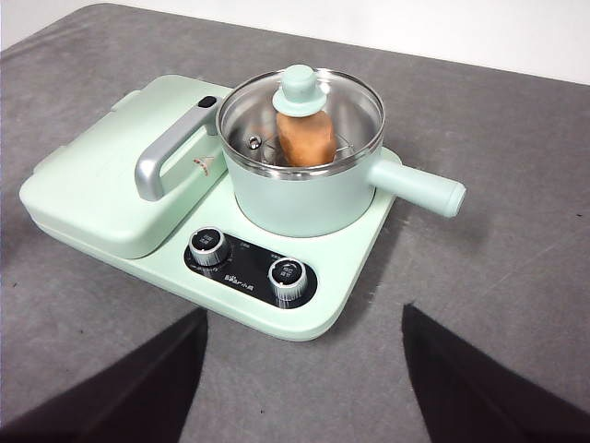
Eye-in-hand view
Input: gripper axis vs the small steamer: inside 2 cm?
Output: No.
Input: Robot, how far up or down in your own frame do you need to shift to line up with the potato? Answer in a sentence.
Output: Move 0.3 cm up.
Input: How much more must the gripper move forward for its fingers to be level with the potato? Tell me briefly.
Output: 27.9 cm or so.
Input: Work out how much the end effector should move sideways and vertically to point at the small mint-green knob. Tell me briefly.
Output: Approximately 0.2 cm to the left and 5.1 cm up.
Input: Measured only along the gripper's pointing direction, how far away from the fingertips is the griddle cover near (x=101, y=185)? Tell me briefly.
Output: Roughly 30.1 cm.
Input: In a straight line, how far is the lid from the fingertips? Answer in a sentence.
Output: I estimate 27.0 cm.
